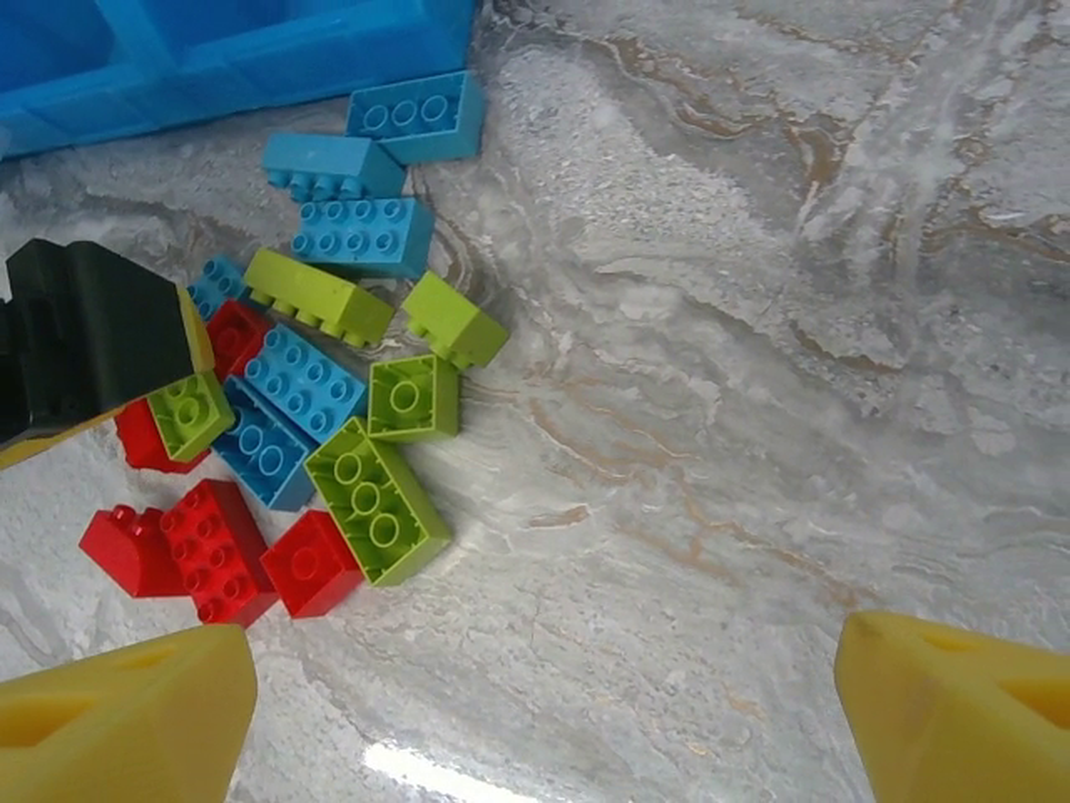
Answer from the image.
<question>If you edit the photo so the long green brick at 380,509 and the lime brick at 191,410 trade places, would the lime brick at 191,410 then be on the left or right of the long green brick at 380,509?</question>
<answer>right</answer>
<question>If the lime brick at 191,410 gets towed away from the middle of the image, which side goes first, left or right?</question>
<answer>left</answer>
